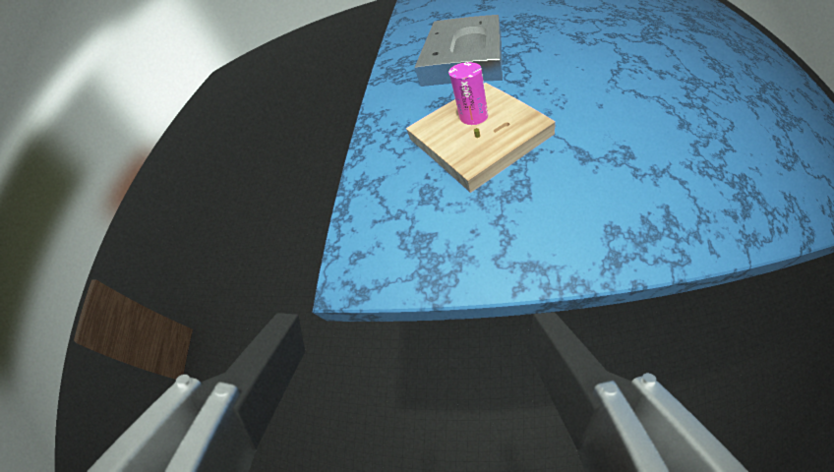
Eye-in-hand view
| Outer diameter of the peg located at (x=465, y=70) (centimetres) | 3 cm |
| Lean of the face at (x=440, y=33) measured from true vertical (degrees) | 90 degrees |
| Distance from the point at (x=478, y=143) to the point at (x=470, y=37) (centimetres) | 24 cm |
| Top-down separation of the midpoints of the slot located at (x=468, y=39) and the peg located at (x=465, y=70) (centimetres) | 17 cm |
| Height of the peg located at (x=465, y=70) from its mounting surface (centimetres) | 6 cm |
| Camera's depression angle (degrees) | 55 degrees |
